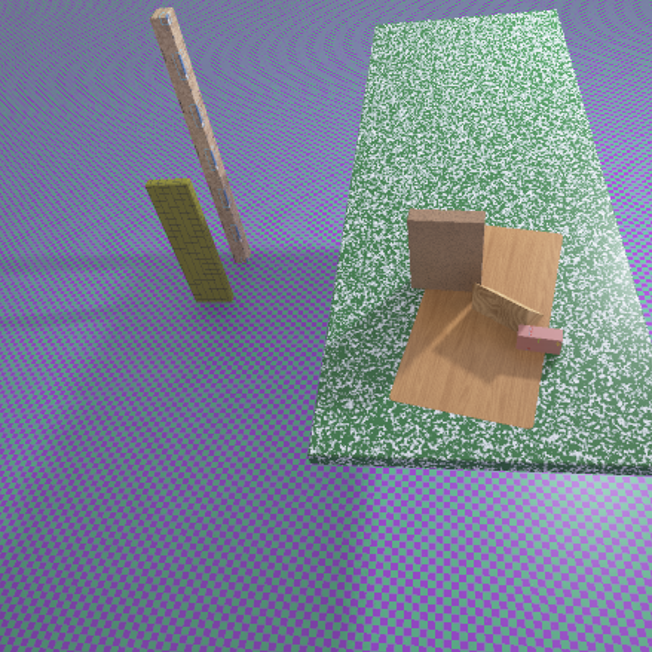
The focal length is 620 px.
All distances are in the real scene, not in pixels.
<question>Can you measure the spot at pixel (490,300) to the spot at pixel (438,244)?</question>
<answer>12.3 centimeters</answer>
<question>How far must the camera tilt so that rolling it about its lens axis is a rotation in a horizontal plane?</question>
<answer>42 deg</answer>
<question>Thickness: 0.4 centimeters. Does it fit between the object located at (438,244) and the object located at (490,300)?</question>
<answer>Yes</answer>
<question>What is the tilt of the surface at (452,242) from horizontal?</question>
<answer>90 deg</answer>
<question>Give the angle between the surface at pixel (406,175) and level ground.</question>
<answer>0 deg</answer>
